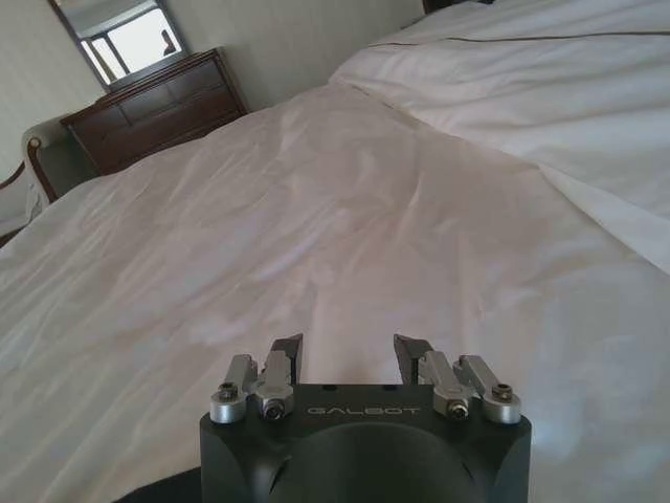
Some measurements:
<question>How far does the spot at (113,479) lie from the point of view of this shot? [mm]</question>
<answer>It's about 313 millimetres away.</answer>
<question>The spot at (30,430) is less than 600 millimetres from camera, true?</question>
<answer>Yes.</answer>
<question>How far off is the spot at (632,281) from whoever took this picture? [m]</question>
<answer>Maybe 0.280 metres.</answer>
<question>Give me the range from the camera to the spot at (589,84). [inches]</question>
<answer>It's roughly 15.3 inches from the lens.</answer>
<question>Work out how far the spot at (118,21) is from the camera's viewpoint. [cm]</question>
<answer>287.6 centimetres, roughly.</answer>
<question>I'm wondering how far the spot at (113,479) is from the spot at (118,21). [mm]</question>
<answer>approx 3416 millimetres</answer>
